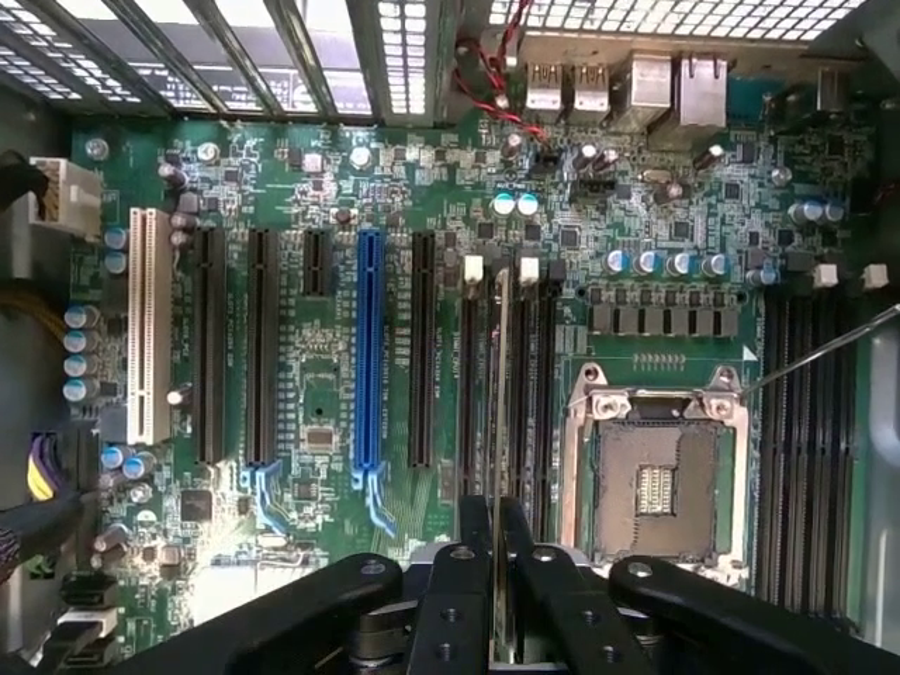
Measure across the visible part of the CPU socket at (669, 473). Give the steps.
True span ≈ 7.7 cm
Opposite edges: (561, 471), (746, 475)
Span in the image = √((746 − 561)² + (475 − 471)²) = 185 px
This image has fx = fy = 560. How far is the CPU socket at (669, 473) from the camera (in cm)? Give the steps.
Depth = focal length × true span / span in the image = 560 × 7.7 / 185 = 23.3 cm
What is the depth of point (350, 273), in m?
0.22
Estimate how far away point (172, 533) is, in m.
0.21
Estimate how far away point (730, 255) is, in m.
0.23
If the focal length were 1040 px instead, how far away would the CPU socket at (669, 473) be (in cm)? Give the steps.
Depth = focal length × true span / span in the image = 1040 × 7.7 / 185 = 43.3 cm
